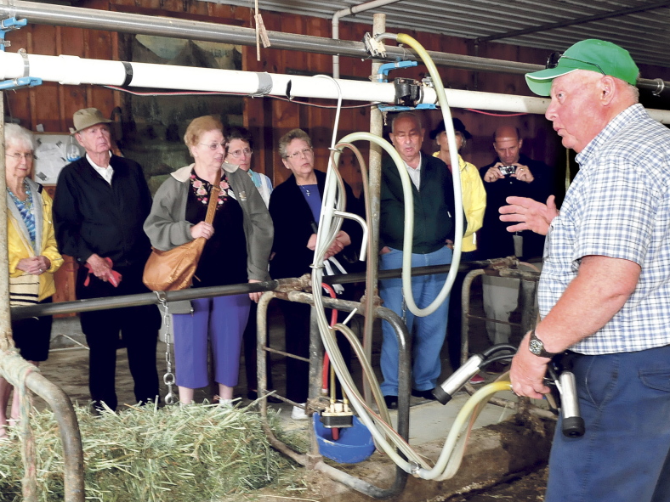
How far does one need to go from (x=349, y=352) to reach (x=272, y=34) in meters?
2.48

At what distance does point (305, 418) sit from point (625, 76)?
8.13 feet

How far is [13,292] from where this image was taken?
3.38m

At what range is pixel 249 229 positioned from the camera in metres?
3.82

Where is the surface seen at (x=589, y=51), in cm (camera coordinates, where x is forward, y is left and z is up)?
(185, -63, 49)

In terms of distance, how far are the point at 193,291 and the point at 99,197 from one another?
3.85 ft

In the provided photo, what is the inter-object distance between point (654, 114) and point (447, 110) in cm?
166

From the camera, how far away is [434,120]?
326 inches

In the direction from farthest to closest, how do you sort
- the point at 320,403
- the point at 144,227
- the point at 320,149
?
the point at 320,149 > the point at 144,227 > the point at 320,403

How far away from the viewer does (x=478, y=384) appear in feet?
14.1

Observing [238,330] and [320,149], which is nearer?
[238,330]

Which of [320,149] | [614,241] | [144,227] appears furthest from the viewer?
[320,149]

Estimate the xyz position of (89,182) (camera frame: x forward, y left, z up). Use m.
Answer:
(3.68, 1.23, 0.35)

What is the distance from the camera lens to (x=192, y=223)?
3684mm

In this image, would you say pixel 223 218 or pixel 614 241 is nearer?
pixel 614 241

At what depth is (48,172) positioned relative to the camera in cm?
574

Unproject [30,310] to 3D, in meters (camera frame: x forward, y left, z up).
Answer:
(2.43, 1.02, -0.20)

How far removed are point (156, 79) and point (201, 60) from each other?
4.26m

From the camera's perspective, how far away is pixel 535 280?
3623mm

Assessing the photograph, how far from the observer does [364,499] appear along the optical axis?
9.50 feet

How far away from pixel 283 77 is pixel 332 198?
0.45 m

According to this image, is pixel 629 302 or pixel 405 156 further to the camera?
pixel 405 156

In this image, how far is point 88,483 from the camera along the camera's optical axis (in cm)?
253
